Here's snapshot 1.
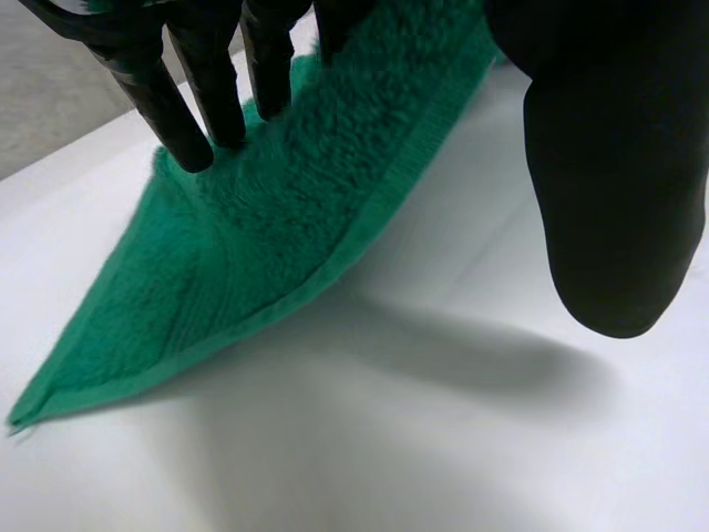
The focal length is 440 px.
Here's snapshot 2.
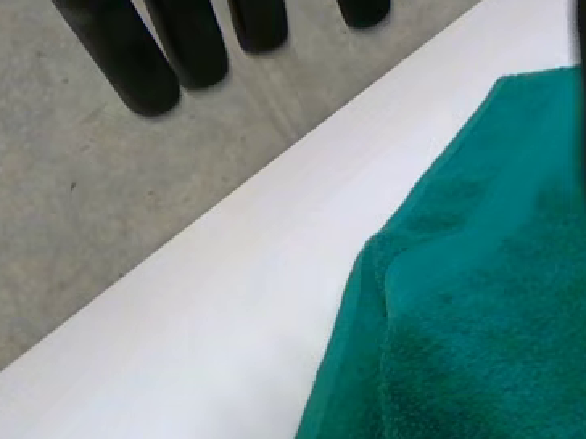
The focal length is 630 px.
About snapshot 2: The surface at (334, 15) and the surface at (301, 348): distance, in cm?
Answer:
Around 43.9 cm, point to point.
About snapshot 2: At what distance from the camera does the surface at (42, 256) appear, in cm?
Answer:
The surface at (42, 256) sits about 61.6 cm away.
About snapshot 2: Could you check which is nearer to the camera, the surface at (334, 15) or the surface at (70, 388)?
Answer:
Looks like the surface at (70, 388).
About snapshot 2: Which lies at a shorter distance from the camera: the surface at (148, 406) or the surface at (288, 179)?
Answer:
It's the surface at (148, 406).
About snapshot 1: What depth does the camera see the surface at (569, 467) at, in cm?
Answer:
It's 13.3 cm away.
